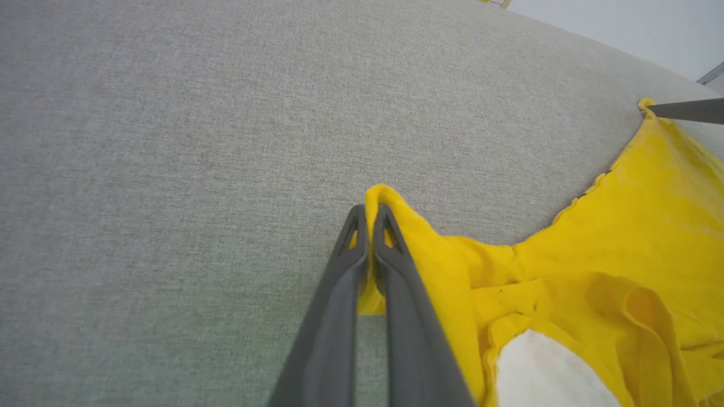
Camera-to-spot at x=205, y=82 range? (Unit: cm)
15.8cm, roughly.
So which is further, the spot at x=446, y=206 or the spot at x=370, y=27?
The spot at x=370, y=27 is further.
Under 5cm from the camera, the spot at x=194, y=263?
No
If you measured straight from the spot at x=205, y=82 to the spot at x=291, y=280 with a ruler, what would you get? (Unit: cm)
Around 12.4cm.
Which sits further from the lens, the spot at x=305, y=109 or the spot at x=291, y=280?
The spot at x=305, y=109 is more distant.
how far away is the spot at x=186, y=161 from the camera in this shot
(Unit: cm)
I'd say 13.6cm.
Estimate the true distance between the spot at x=370, y=27 and the spot at x=305, y=109. (Unit: cm)
Best guess: 10.5cm.
how far away is the spot at x=186, y=161 from the spot at x=446, y=206
(Unit: cm)
Around 14.0cm, point to point.
